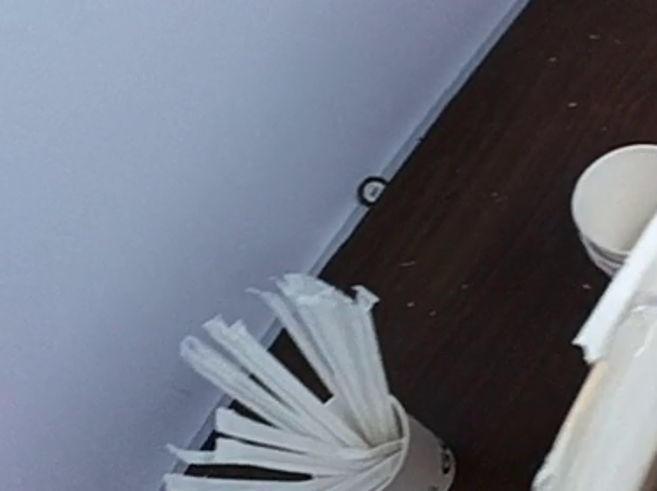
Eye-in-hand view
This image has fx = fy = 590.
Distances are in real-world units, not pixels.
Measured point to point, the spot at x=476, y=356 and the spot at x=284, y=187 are 29 centimeters apart.
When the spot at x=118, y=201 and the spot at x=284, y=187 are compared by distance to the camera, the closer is the spot at x=118, y=201.
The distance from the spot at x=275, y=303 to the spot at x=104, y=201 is 26 centimeters.
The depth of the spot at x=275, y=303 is 38 centimeters.
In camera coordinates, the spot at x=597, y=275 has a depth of 48 centimeters.
